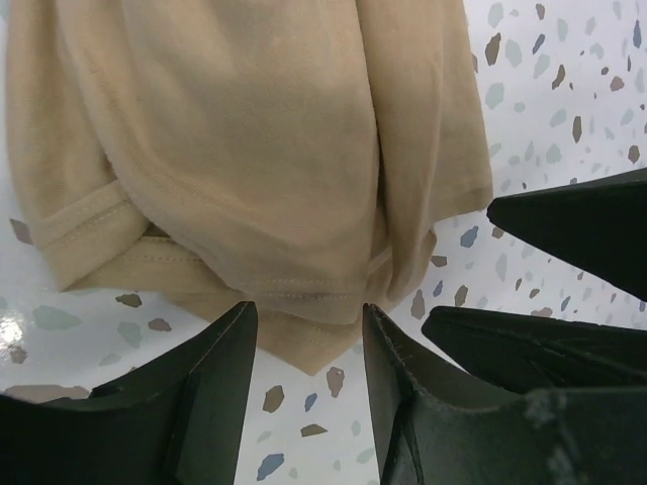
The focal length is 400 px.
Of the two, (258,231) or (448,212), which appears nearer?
(258,231)

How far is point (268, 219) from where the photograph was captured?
0.485 ft

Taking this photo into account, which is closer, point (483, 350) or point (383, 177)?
point (483, 350)

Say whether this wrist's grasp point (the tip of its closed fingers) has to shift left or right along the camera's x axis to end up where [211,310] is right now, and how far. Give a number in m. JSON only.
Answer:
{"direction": "left", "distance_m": 0.047}

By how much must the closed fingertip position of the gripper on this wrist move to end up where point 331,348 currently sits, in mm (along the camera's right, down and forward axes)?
(9, 27, 49)

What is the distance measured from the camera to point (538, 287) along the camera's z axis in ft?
1.055

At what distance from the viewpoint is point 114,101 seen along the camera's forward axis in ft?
0.414

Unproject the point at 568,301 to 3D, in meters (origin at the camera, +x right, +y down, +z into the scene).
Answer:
(0.214, 0.050, 0.349)

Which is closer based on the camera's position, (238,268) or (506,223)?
(238,268)

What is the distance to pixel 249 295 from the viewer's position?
0.558 feet

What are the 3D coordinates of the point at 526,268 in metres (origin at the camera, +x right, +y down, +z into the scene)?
(0.154, 0.018, 0.308)

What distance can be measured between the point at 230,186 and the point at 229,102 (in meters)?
0.031

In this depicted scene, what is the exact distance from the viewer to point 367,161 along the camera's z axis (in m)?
0.153

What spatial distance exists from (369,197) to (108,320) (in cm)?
12.3

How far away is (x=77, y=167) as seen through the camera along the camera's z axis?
0.487ft

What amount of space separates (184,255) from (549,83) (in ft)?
0.898

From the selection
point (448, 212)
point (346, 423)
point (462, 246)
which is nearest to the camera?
point (448, 212)

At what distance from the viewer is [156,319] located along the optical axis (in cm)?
17.7

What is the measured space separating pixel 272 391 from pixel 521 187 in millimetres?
222

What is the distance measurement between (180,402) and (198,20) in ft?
0.335

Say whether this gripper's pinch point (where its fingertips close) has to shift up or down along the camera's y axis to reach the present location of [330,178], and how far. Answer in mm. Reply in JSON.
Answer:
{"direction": "up", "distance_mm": 50}

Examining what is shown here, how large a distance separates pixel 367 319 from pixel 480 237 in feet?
0.576

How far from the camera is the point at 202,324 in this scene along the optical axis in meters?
0.188

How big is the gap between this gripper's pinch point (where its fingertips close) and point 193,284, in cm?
5.8

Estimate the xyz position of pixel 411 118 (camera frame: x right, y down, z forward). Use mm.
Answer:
(33, -52, 160)

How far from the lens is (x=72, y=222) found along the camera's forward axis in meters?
0.138

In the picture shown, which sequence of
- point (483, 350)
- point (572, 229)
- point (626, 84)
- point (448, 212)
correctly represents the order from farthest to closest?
point (626, 84)
point (448, 212)
point (572, 229)
point (483, 350)
